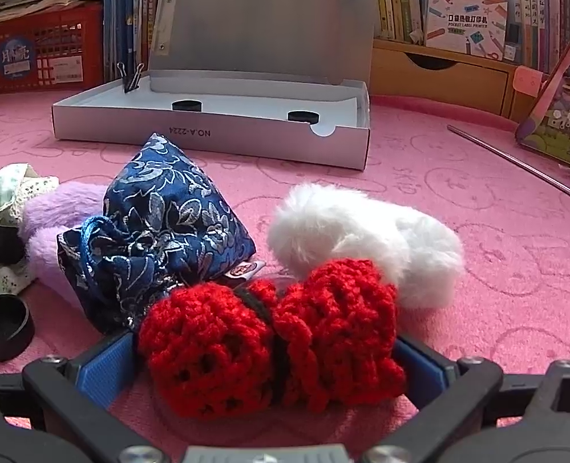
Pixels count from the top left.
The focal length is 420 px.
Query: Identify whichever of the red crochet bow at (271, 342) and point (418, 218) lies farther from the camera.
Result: Point (418, 218).
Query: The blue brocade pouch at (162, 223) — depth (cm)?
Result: Approx. 16.1 cm.
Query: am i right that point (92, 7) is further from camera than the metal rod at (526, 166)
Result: Yes.
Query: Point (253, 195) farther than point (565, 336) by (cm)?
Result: Approx. 10.7 cm.
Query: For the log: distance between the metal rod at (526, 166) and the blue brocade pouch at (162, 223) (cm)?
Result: Approx. 37.6 cm.
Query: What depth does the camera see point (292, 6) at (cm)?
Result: Approx. 52.4 cm.
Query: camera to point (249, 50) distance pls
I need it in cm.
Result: Approx. 54.7 cm.
